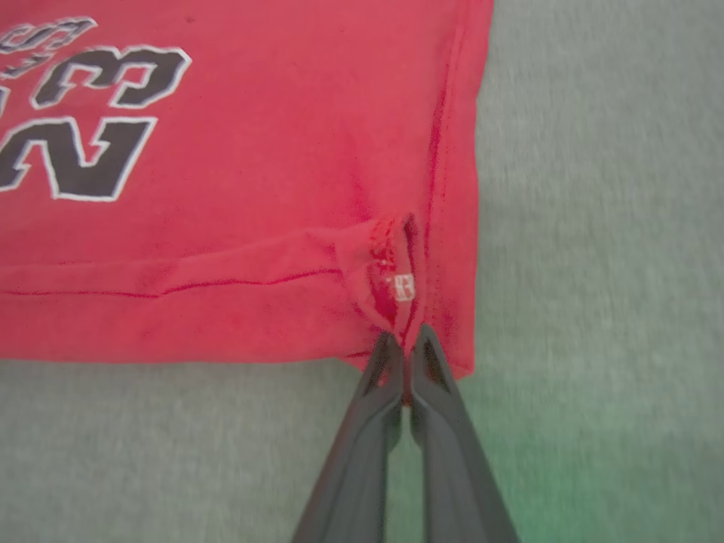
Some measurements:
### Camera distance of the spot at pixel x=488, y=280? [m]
Looks like 0.14 m.

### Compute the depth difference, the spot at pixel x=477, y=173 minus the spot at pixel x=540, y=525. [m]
I'd say 0.04 m.

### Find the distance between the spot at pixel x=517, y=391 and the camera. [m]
Estimated at 0.12 m.

